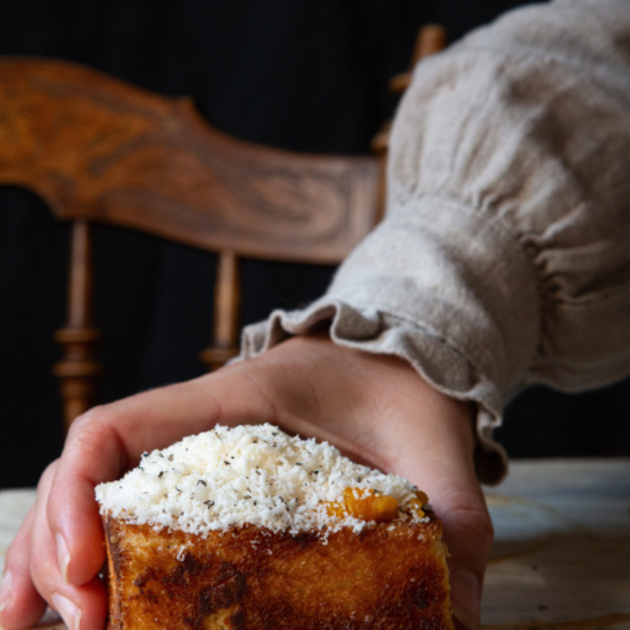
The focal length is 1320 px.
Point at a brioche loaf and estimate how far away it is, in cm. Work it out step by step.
Pixel: (274, 574)
Edges: (107, 541), (449, 609)
Span in the image = √((449 - 107)² + (609 - 541)²) = 349 px
Physical span ≈ 9.4 cm
Depth = focal length · physical span / span in the image = 1320 · 9.4 / 349 = 35.6 cm
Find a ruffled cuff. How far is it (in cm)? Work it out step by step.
Pixel: (433, 308)
Edges: (336, 275), (536, 346)
Span in the image = √((536 - 336)² + (346 - 275)²) = 212 px
Physical span ≈ 7.2 cm
Depth = focal length · physical span / span in the image = 1320 · 7.2 / 212 = 44.8 cm
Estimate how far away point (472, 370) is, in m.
0.44
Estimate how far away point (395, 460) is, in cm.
41.3
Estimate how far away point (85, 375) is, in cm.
60.8
